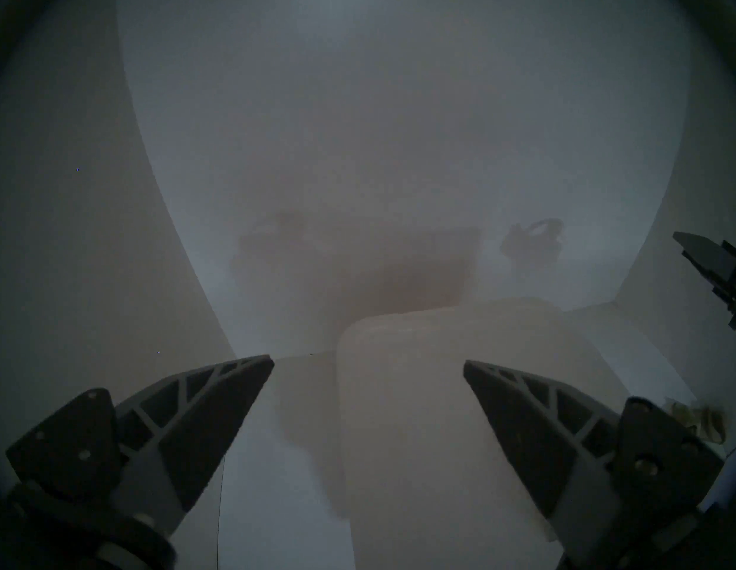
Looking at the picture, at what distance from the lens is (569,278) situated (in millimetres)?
612

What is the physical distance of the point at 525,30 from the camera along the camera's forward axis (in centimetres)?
30.1

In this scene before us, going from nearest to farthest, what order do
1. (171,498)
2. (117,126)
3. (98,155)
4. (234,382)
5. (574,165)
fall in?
(171,498) → (234,382) → (98,155) → (117,126) → (574,165)

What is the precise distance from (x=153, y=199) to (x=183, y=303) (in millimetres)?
151

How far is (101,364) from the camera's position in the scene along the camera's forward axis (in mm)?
225

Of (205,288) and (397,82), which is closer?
(397,82)

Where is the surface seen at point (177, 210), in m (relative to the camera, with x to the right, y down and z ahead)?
(-0.269, -0.104, 0.376)

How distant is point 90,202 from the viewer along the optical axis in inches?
8.81

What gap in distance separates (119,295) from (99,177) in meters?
0.12

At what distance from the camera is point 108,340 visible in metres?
0.24

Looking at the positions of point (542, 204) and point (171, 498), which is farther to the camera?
point (542, 204)

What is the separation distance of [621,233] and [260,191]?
0.73 m

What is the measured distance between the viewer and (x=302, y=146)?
35.8 cm

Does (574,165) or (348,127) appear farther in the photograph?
(574,165)

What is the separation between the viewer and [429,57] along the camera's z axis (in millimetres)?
315

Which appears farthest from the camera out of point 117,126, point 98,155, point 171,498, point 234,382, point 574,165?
point 574,165

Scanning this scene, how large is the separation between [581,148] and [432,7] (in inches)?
13.00

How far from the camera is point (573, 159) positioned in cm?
43.2

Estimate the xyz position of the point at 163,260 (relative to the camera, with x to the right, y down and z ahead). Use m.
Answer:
(-0.271, -0.032, 0.353)

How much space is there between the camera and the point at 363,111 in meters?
0.34

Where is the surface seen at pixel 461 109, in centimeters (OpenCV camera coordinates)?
(12.6, -23.6, 36.1)

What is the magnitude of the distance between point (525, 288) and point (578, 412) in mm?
610

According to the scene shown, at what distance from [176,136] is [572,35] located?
0.55m
